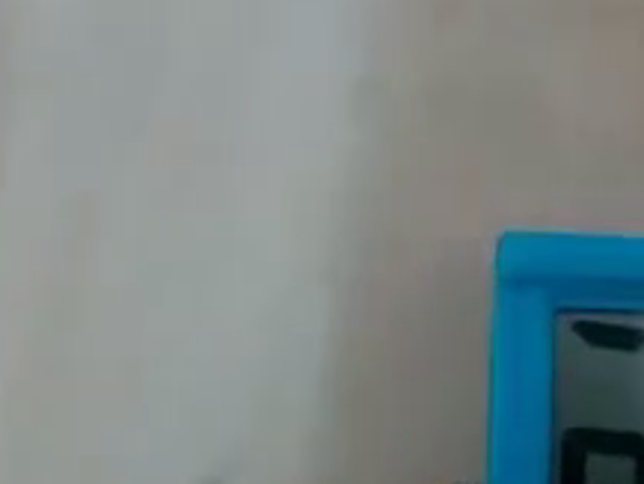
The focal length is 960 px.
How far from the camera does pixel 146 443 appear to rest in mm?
123

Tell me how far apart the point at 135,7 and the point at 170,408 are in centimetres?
5.1

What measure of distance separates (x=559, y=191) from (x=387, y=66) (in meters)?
0.026

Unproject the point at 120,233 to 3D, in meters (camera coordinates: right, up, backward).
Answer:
(-0.024, 0.001, -0.128)

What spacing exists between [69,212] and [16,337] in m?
0.017

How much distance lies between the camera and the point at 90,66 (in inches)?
5.23

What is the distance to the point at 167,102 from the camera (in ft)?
0.425

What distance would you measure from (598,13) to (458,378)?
48 millimetres

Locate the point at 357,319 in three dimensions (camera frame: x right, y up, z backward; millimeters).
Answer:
(5, -9, -119)

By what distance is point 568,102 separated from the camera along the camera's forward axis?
116mm

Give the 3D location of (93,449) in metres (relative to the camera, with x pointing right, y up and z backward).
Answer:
(-0.027, -0.026, -0.125)

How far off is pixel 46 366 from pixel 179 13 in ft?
0.154

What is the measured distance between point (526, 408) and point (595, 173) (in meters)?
0.032

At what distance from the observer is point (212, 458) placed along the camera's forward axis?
0.121 metres

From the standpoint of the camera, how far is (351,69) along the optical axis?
12.4cm

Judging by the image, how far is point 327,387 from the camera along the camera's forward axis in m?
0.118

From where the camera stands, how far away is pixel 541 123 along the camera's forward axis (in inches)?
4.59

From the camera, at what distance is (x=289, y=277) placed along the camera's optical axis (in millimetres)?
122
